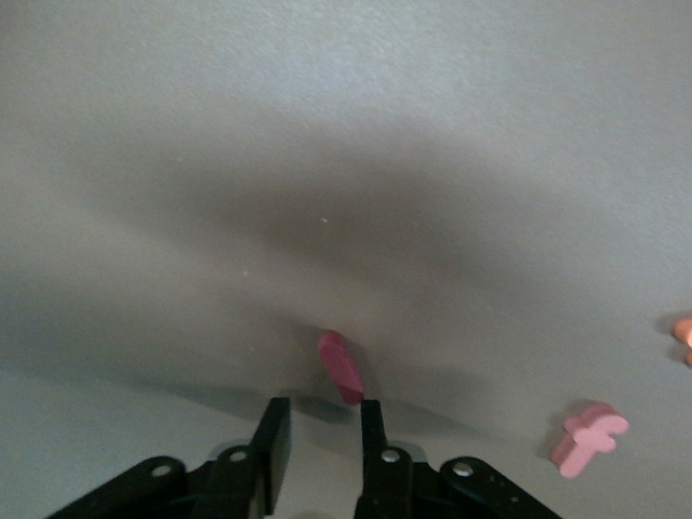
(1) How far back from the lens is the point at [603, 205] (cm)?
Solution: 13.7
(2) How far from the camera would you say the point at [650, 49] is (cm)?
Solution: 12.1
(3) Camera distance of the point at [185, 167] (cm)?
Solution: 13.3
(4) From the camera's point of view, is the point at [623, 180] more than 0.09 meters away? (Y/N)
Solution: Y
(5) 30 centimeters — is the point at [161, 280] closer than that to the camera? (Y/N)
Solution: Y
